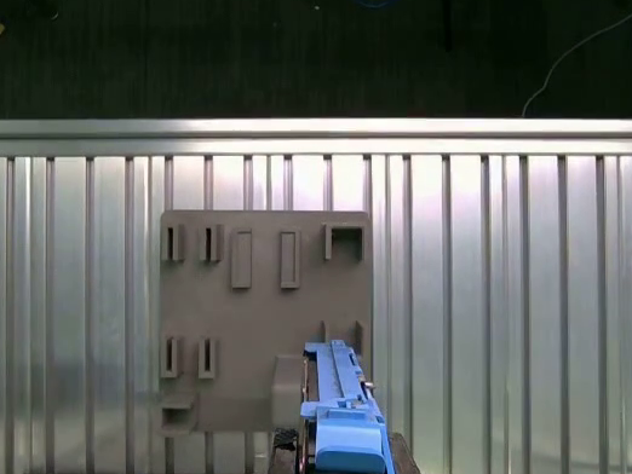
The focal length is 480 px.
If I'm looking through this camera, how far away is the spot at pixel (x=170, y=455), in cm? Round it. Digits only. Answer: 47
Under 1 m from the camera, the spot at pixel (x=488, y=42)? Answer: no
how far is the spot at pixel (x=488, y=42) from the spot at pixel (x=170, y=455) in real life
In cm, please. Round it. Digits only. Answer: 131
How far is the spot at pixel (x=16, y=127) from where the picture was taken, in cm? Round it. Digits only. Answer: 47
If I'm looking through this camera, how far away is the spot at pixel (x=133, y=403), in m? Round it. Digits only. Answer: 0.47
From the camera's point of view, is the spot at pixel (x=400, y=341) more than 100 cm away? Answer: no
